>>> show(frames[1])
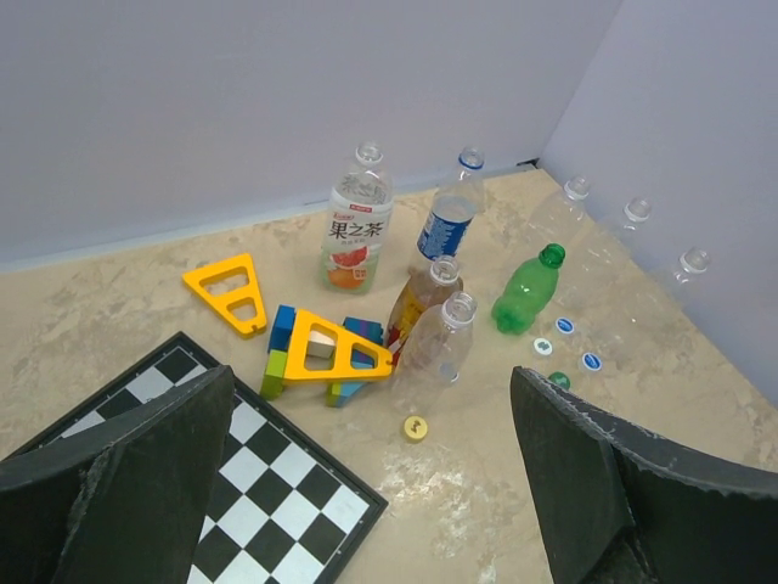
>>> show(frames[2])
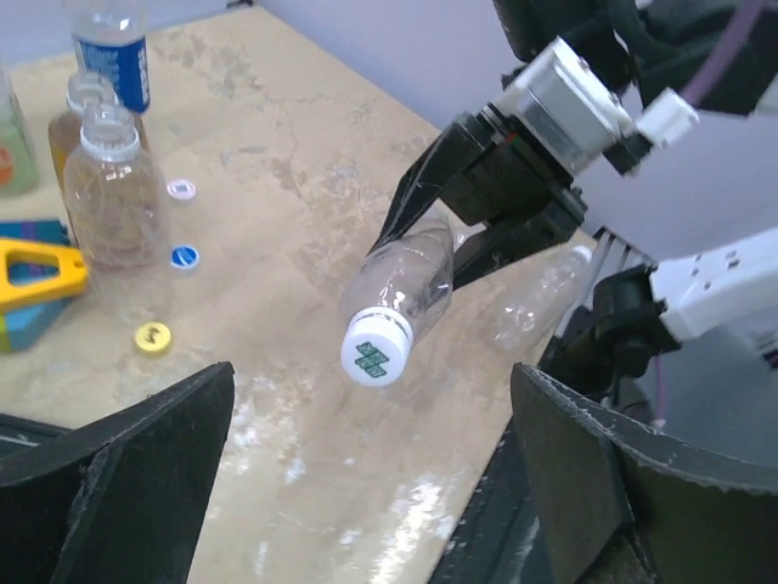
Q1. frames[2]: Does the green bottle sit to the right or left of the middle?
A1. Left.

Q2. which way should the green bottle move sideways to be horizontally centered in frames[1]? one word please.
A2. Left.

